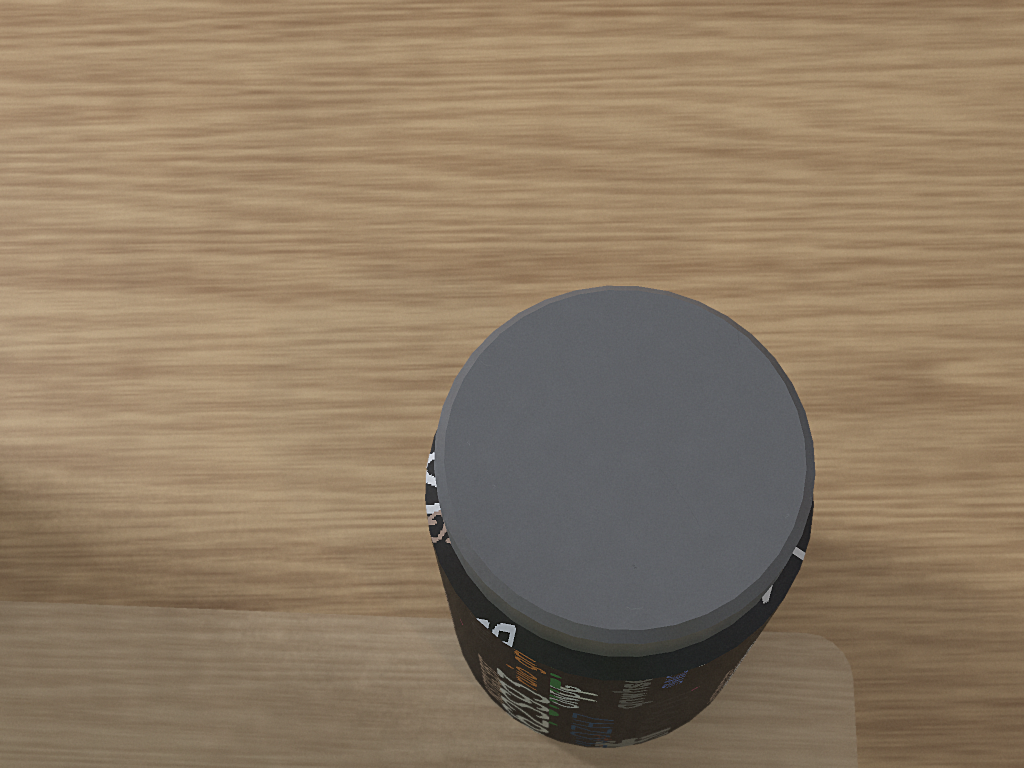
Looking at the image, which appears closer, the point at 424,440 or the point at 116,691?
the point at 116,691

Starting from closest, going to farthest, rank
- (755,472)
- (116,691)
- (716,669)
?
1. (755,472)
2. (716,669)
3. (116,691)

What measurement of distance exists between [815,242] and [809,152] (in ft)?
0.100

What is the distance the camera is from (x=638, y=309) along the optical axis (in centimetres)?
26.0

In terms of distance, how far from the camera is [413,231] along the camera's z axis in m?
0.397

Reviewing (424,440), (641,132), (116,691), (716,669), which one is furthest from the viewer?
(641,132)

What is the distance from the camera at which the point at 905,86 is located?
414 mm

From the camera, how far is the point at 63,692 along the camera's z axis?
346mm

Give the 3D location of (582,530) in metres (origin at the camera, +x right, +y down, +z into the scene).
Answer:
(0.013, 0.026, 0.243)

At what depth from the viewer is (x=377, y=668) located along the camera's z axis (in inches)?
13.66

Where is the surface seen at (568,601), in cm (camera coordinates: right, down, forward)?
(1.0, 3.8, 23.8)

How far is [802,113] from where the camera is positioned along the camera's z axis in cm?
41.0

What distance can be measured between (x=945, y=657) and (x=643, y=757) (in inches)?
3.22

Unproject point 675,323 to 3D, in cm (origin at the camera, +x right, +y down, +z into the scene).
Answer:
(3.1, -1.2, 25.9)

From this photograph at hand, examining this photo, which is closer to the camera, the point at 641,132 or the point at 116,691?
the point at 116,691

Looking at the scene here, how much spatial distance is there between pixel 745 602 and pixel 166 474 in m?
0.188

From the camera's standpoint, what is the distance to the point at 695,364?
0.255 meters

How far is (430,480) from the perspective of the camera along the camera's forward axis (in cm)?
26.7

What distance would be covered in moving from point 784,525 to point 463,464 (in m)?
0.059

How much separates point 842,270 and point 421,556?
0.146 meters

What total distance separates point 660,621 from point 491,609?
1.39 inches

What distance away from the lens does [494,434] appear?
250 millimetres

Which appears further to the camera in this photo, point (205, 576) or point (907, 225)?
point (907, 225)
